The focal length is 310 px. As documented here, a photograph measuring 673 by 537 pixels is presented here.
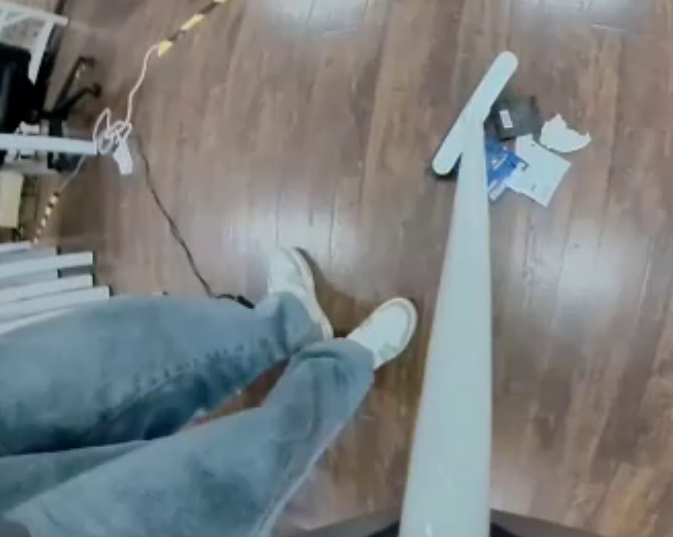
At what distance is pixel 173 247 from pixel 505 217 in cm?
102.7

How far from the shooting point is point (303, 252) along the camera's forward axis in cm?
79.9

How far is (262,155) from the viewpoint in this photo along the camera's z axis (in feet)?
2.84

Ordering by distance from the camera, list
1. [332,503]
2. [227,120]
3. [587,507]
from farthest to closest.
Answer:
[227,120], [332,503], [587,507]

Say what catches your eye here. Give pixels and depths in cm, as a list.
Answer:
- trash (534, 163): 51.4 cm

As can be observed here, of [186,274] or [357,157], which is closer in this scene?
[357,157]

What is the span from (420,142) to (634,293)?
1.721 feet

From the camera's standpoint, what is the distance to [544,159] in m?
0.50

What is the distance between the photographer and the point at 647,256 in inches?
15.40

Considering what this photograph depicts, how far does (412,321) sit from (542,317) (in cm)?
26.8

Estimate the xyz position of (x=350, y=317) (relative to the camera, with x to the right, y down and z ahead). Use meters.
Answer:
(0.031, 0.113, 0.733)

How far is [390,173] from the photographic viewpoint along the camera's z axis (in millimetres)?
673

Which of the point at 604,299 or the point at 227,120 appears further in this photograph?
the point at 227,120

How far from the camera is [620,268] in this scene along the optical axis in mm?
420

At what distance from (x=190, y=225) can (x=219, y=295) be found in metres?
0.25

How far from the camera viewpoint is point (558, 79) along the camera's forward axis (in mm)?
485

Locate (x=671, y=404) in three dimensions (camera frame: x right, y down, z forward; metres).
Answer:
(0.652, 0.239, 0.334)

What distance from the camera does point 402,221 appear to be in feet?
2.16
